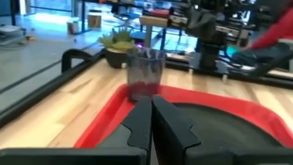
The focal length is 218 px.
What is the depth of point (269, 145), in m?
0.354
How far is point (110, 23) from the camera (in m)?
3.987
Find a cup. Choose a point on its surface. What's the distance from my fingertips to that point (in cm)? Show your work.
Where the fingertips would meet: pixel (150, 105), depth ≈ 11.0 cm
Cup: pixel (146, 75), depth ≈ 44.3 cm
Forward = object depth - fingertip depth = 44.3 - 11.0 = 33.3 cm
Right of the fingertips ≈ 2.3 cm
Down from the fingertips ≈ -0.3 cm
Straight-line distance = sqrt(forward^2 + right^2 + down^2) = sqrt(33.3^2 + 2.3^2 + (-0.3)^2) = 33.4 cm
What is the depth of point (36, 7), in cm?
434.4
